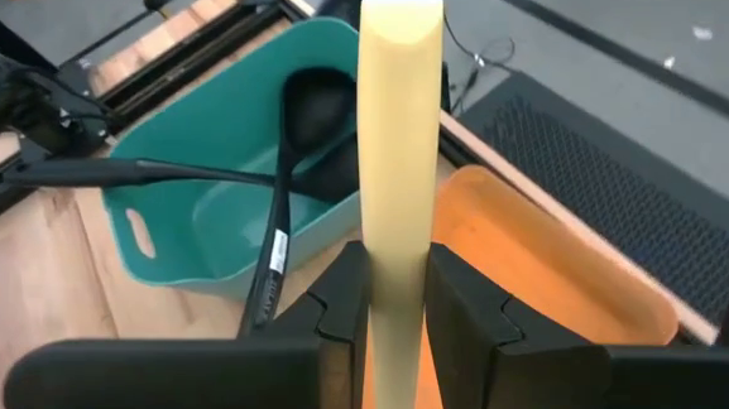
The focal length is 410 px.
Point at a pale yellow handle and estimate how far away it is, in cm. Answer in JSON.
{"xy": [402, 19], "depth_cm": 8.7}
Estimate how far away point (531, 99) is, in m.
0.64
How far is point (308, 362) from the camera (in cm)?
3.5
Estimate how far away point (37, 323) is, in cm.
46.1
